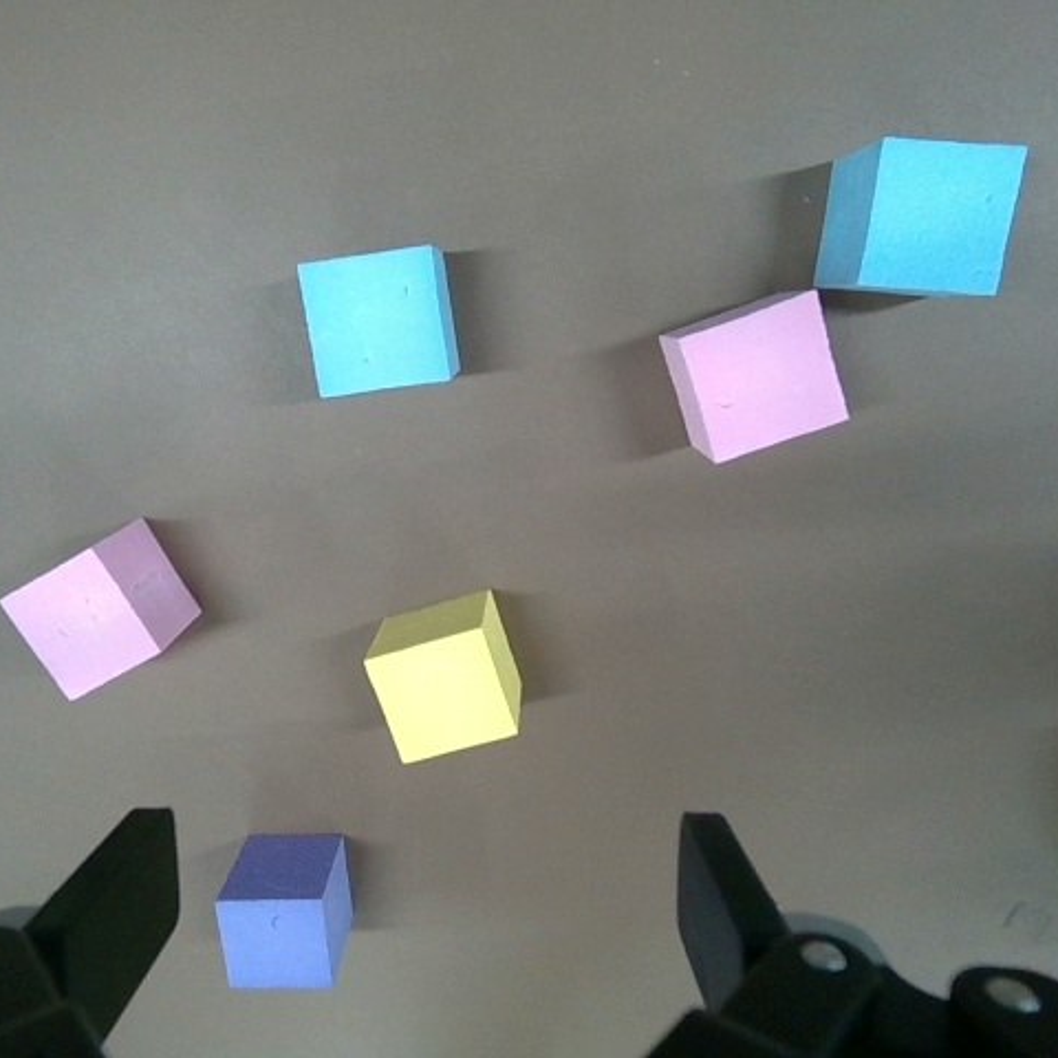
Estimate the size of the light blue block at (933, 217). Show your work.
Real span ~ 7.7 cm
Edge pixels: (828, 209), (1010, 223)
Span in pixels = sqrt((1010 - 828)**2 + (223 - 209)**2) = 183 px
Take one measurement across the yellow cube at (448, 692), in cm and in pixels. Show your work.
Real span ~ 7.5 cm
Edge pixels: (424, 609), (464, 747)
Span in pixels = sqrt((464 - 424)**2 + (747 - 609)**2) = 144 px
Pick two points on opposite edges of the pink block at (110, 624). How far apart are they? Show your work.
Real span ~ 6.3 cm
Edge pixels: (72, 557), (135, 666)
Span in pixels = sqrt((135 - 72)**2 + (666 - 557)**2) = 126 px
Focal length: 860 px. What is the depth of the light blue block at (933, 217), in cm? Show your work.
Distance from the camera = focal length * real span / span in pixels = 860 * 7.7 / 183 = 36.2 cm
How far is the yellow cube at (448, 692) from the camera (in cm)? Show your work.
Distance from the camera = focal length * real span / span in pixels = 860 * 7.5 / 144 = 44.8 cm
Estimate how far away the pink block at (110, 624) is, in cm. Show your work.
Distance from the camera = focal length * real span / span in pixels = 860 * 6.3 / 126 = 43.0 cm
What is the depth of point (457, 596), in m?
0.476
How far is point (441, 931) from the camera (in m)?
0.536
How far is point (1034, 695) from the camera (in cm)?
47.3
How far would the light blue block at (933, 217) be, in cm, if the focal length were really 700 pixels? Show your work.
Distance from the camera = focal length * real span / span in pixels = 700 * 7.7 / 183 = 29.5 cm
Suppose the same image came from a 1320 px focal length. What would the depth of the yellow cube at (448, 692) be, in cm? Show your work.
Distance from the camera = focal length * real span / span in pixels = 1320 * 7.5 / 144 = 68.8 cm
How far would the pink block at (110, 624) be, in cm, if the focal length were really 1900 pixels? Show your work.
Distance from the camera = focal length * real span / span in pixels = 1900 * 6.3 / 126 = 95.0 cm
